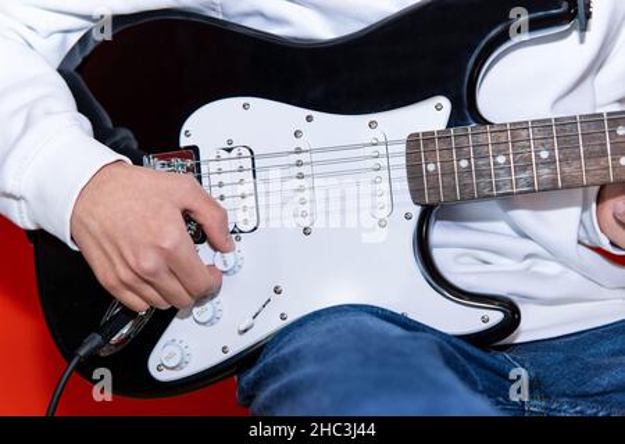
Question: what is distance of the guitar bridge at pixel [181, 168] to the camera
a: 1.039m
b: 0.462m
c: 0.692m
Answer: a: 1.039m

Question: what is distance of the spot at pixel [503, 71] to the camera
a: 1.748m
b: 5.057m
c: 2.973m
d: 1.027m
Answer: d: 1.027m

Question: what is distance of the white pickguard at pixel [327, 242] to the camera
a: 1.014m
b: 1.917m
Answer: a: 1.014m

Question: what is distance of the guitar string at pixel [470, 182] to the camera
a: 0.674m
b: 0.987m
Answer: b: 0.987m

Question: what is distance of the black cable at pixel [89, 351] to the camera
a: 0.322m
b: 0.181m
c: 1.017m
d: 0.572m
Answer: c: 1.017m

